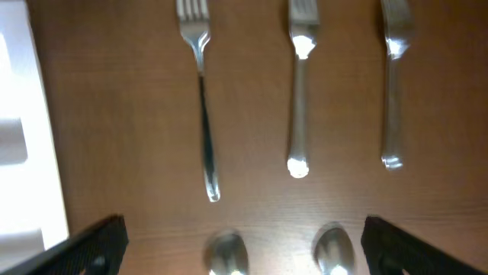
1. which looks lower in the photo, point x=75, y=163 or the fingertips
The fingertips.
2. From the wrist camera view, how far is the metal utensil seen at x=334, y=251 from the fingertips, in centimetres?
22.5 centimetres.
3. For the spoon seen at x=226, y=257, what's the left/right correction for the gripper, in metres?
0.017 metres left.
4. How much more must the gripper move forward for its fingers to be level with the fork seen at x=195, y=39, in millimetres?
175 millimetres.
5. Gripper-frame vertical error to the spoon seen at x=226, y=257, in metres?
0.153 metres down.
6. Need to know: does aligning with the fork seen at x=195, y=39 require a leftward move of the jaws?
Yes.
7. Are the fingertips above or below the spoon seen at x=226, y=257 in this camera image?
Above.
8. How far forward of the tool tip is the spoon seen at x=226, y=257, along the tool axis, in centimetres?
11.2 centimetres.
